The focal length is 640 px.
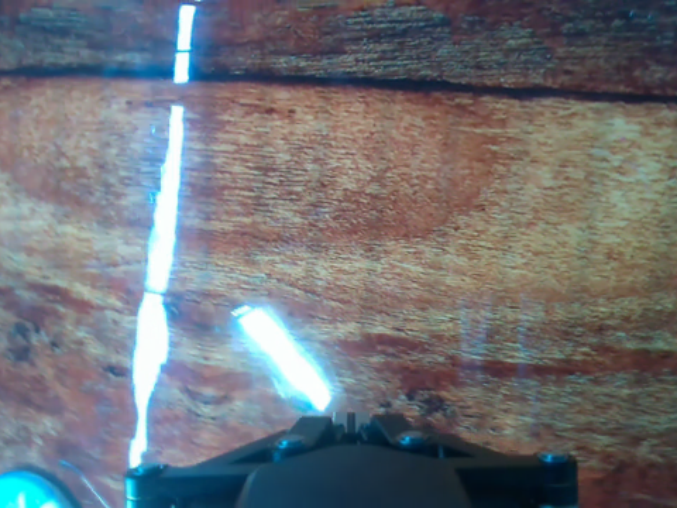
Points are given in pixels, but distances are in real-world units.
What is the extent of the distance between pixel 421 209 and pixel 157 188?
186mm

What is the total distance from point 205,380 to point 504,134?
263 mm

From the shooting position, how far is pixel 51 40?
0.453 metres

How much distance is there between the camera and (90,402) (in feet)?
1.623

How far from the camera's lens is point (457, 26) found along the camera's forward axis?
35.4 cm

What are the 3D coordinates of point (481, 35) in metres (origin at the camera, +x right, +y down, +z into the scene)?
(0.079, -0.121, 0.350)

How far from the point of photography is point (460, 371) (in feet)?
1.269

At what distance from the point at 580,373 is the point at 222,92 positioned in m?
0.279

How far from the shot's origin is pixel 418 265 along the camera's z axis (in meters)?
0.385

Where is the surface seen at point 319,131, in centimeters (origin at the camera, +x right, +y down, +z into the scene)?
(-1.2, -7.5, 39.4)

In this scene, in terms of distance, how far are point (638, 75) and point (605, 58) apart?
0.061ft

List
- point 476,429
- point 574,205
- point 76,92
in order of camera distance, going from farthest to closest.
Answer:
point 76,92 > point 476,429 > point 574,205

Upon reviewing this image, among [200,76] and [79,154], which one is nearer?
[200,76]

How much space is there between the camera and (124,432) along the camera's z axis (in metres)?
0.489

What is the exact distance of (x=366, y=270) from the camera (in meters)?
0.398

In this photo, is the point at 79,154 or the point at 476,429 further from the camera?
the point at 79,154

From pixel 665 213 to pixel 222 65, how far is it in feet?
0.908

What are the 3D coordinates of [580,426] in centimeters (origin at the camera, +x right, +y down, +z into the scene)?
(14.0, 10.0, 36.6)

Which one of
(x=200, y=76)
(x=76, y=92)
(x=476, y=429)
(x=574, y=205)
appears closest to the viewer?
(x=574, y=205)

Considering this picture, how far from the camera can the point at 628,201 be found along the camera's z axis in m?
0.337

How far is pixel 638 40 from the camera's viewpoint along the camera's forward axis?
0.323 m

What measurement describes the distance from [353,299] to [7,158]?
285mm
